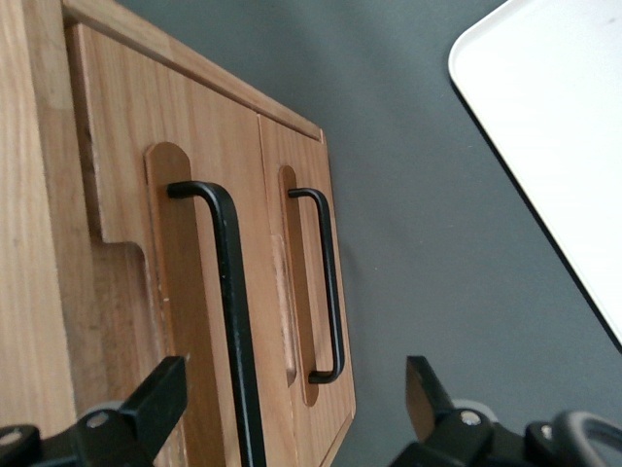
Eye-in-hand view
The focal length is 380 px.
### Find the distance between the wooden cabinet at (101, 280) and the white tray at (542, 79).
0.400 m.

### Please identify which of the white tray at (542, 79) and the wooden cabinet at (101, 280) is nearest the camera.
The wooden cabinet.

